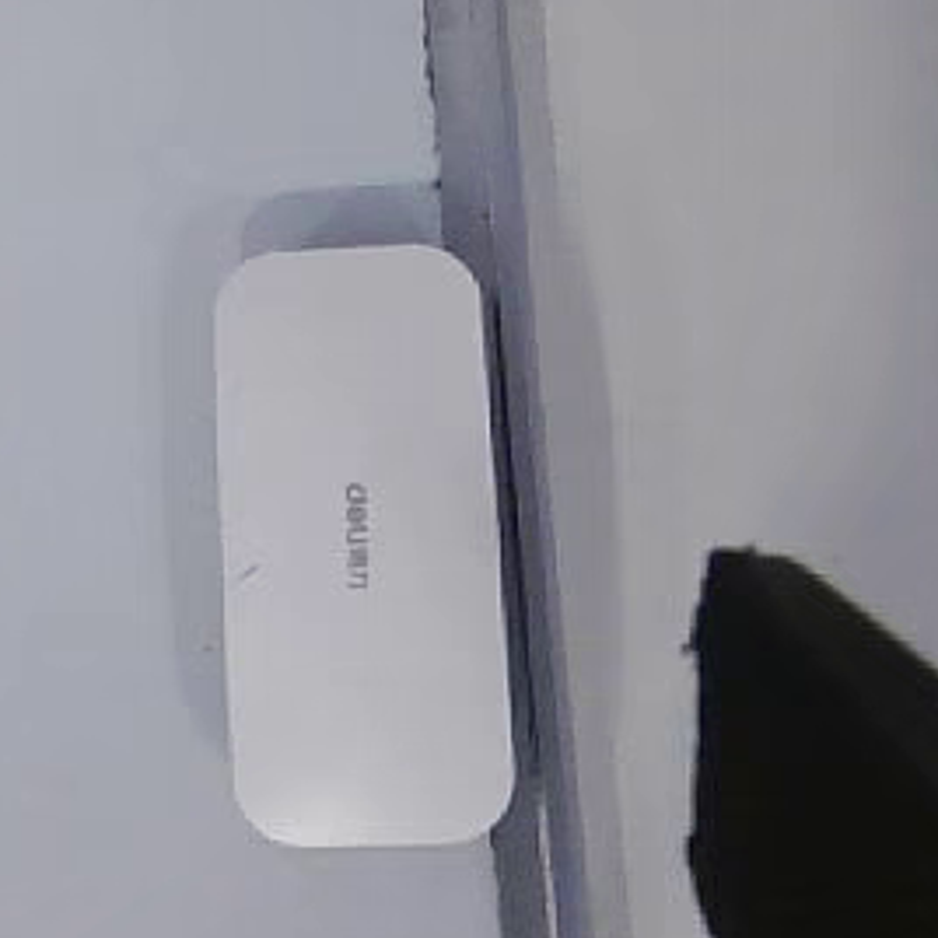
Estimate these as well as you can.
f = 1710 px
3 centimeters wide hole, the white eraser pass or not
Answer yes or no. No
Work out how long the white eraser is. (in cm) 13.5
